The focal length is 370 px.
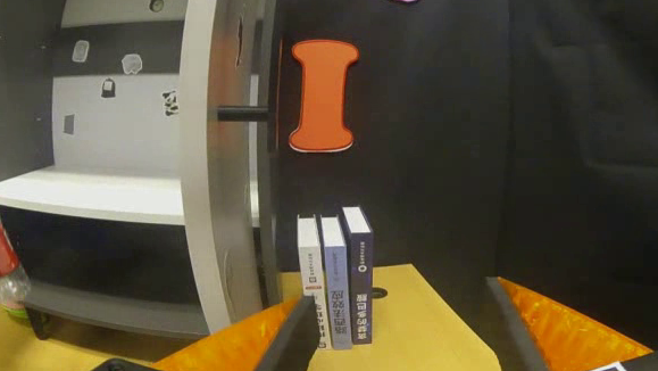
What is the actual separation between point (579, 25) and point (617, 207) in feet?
1.918

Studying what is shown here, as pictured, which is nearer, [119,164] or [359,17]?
[119,164]

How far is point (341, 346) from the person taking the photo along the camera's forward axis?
695mm

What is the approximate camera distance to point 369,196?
102.1 centimetres

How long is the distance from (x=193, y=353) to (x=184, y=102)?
0.134 meters

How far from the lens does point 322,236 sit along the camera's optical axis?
681mm

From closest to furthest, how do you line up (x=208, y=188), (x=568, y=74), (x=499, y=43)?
(x=208, y=188) < (x=568, y=74) < (x=499, y=43)

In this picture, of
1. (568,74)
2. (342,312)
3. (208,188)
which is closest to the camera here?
(208,188)

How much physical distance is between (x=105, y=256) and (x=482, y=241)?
109.7cm

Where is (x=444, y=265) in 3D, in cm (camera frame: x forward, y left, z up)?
(111.6, -36.6, -30.5)

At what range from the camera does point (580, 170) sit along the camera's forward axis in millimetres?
811

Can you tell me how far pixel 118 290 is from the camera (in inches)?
24.25

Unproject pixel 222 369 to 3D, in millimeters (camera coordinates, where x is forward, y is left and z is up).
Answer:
(97, 35, -65)

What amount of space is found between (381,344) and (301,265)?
28.6cm

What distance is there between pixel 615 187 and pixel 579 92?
1.027ft

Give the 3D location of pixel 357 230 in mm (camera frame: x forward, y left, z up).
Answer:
(632, -48, -90)

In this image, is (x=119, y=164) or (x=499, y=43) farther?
(x=499, y=43)

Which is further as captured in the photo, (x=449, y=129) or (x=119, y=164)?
(x=449, y=129)

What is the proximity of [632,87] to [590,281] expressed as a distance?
61.3 cm

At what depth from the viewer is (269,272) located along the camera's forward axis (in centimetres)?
50.9

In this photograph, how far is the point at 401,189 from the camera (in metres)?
1.032

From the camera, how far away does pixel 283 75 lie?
86.4 cm

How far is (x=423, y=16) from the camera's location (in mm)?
916
